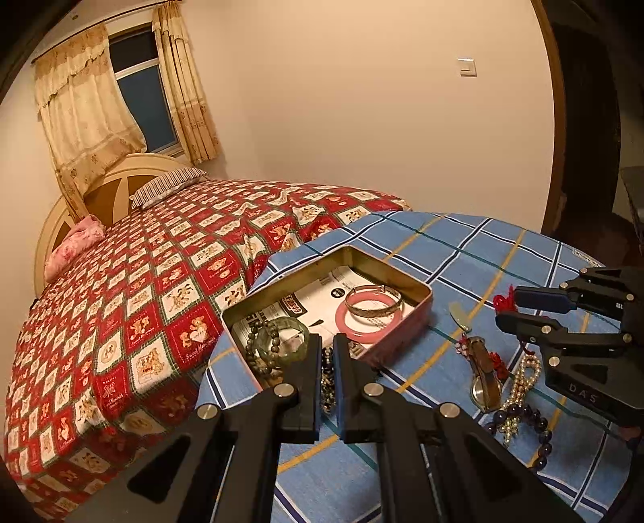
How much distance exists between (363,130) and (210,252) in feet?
4.375

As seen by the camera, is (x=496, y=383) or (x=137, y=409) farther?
(x=137, y=409)

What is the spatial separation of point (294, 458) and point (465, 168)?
1400mm

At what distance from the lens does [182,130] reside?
5.209 feet

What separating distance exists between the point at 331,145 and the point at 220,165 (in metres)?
1.134

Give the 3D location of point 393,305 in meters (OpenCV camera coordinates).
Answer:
(0.078, 0.032, 0.271)

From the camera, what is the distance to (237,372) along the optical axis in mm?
252

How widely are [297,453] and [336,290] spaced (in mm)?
216

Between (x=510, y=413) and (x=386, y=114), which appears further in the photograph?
(x=386, y=114)

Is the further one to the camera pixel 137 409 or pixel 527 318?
pixel 137 409

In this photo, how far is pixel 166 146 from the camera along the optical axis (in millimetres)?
1617

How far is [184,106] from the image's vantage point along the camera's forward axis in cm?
147.3

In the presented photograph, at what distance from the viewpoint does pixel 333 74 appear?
1208 millimetres

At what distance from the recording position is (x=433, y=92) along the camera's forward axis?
92.0 centimetres

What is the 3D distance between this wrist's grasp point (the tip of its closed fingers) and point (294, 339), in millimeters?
159

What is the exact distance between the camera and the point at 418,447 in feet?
0.156

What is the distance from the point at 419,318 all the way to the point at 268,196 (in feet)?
2.248

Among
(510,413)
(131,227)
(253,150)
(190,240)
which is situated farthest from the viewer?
(253,150)

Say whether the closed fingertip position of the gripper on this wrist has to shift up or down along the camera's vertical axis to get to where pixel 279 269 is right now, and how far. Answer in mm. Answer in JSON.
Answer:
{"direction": "up", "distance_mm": 46}

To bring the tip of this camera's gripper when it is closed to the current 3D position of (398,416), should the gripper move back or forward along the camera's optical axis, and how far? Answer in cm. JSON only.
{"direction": "back", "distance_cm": 6.9}

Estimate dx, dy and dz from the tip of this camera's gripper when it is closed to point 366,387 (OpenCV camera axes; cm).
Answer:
(1.4, 0.2, -5.4)

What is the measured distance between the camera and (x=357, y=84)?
1170mm

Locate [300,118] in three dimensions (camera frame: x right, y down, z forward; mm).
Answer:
(-188, -1237, 1642)

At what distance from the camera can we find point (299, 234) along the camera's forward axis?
502 millimetres

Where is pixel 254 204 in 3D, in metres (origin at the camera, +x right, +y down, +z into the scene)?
(-0.223, -0.233, 0.748)

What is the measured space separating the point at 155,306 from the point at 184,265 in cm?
13.0

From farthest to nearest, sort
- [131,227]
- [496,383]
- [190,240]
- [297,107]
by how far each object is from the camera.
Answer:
[297,107]
[131,227]
[190,240]
[496,383]
